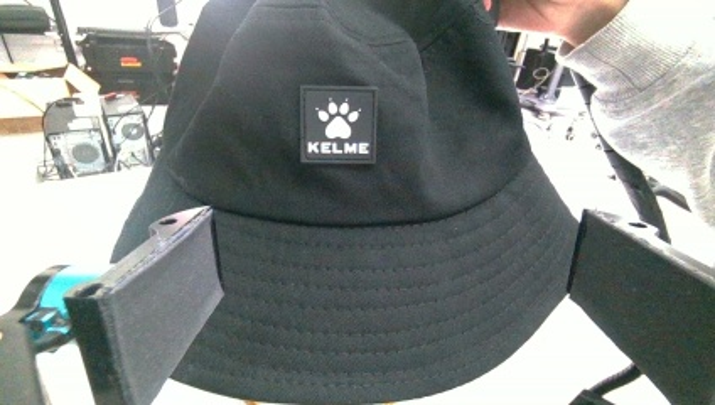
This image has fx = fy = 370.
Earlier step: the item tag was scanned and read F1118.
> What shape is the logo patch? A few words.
Roughly square
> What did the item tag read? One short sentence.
The item tag read F1118.
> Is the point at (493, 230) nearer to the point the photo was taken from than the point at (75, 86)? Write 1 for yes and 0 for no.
1
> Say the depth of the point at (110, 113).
About 1531 millimeters from the camera.
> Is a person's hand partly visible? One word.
Yes
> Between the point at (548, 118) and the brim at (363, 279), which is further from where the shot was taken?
The point at (548, 118).
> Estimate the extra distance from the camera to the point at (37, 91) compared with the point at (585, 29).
That's about 1703 millimeters.
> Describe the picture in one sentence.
A person's hand holds up a black bucket hat with a KELME paw patch between two dark gripper jaws, with electronic equipment in the background.
